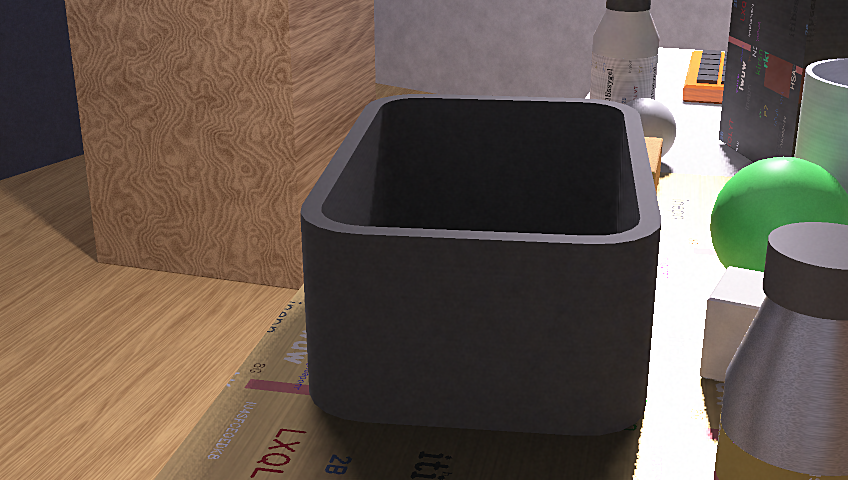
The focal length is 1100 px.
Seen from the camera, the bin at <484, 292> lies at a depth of 404 millimeters.
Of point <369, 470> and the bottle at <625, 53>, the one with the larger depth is the bottle at <625, 53>.
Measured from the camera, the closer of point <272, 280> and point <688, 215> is point <688, 215>.
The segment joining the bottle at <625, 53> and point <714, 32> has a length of 3231 millimeters.
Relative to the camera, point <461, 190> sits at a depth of 595 millimeters.
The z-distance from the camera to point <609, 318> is 404 millimeters.
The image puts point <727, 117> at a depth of 758 millimeters.
